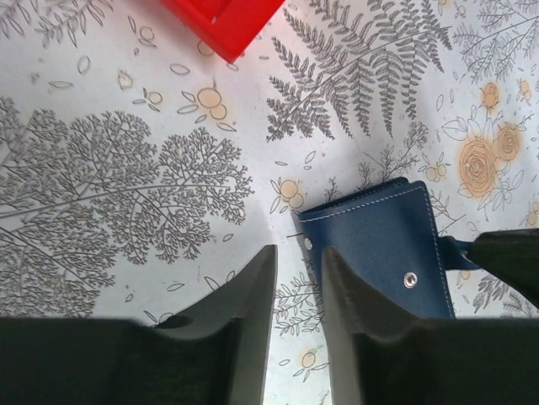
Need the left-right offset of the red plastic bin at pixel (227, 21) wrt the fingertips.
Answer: Left: 2.8 centimetres
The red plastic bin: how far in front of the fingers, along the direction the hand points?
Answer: Approximately 6.3 centimetres
